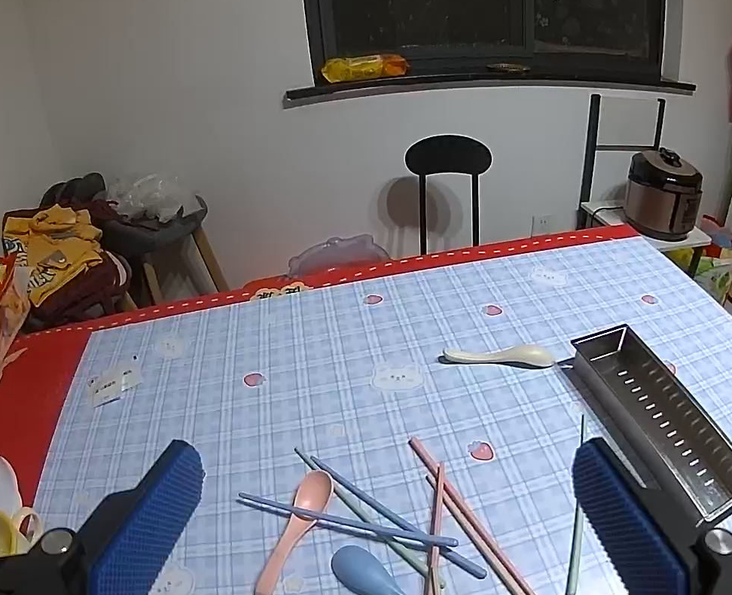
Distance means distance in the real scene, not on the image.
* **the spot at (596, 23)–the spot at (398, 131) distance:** 0.92 m
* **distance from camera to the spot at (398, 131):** 1.39 m
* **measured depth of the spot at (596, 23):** 1.38 m
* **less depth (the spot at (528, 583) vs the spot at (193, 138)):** The spot at (528, 583)
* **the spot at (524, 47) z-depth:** 1.39 m
